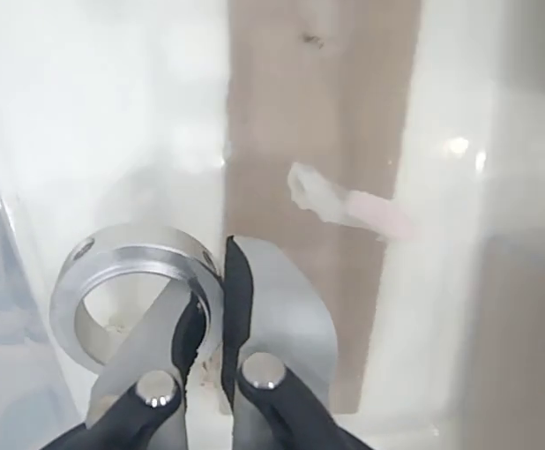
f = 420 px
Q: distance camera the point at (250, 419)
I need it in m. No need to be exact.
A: Roughly 0.08 metres
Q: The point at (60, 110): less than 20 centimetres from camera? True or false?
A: True
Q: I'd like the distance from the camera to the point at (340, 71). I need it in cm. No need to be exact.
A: Roughly 14 centimetres
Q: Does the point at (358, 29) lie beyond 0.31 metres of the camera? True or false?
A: False
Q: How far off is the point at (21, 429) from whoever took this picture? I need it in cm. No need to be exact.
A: Roughly 14 centimetres
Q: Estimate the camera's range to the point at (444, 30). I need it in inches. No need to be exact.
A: Roughly 6 inches
